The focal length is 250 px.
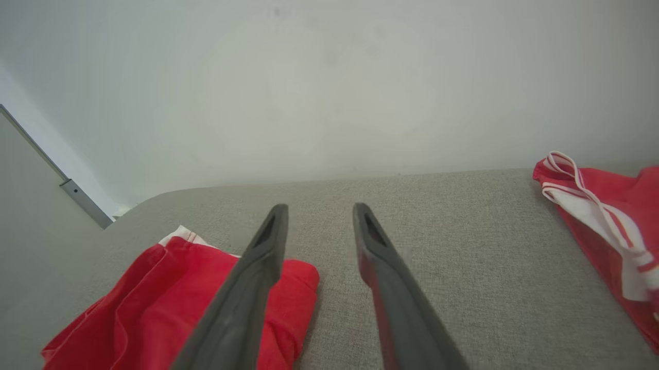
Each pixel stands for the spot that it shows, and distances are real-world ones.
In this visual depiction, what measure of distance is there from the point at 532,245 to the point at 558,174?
6.7cm

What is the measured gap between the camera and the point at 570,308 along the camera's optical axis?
0.13 metres

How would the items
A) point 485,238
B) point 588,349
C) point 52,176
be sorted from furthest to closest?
point 52,176 → point 485,238 → point 588,349

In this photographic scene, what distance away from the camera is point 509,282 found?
0.472 ft

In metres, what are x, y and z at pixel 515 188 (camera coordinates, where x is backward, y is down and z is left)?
(-0.211, 0.004, -0.157)

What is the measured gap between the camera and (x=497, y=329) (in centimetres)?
12.5

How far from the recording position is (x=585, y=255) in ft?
0.49

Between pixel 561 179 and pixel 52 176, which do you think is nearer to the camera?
pixel 561 179

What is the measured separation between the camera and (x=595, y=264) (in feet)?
0.47

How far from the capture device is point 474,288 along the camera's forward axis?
144mm

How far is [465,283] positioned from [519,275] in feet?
0.11

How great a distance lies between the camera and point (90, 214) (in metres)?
0.70

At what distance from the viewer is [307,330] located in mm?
153

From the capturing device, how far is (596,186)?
0.545 ft

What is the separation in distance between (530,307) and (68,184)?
0.98m

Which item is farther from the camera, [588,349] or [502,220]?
[502,220]

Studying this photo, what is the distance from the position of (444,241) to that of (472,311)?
5.0 centimetres

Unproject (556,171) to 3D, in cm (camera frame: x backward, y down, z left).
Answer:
(-18.8, -0.9, -17.3)

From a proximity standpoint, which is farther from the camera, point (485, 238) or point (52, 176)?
point (52, 176)

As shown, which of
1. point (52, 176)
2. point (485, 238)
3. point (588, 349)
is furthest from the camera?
point (52, 176)

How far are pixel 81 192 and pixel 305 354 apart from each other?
0.88 m

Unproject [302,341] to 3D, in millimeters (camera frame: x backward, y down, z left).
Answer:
(-142, 90, 15)

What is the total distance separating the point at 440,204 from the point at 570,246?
84 millimetres
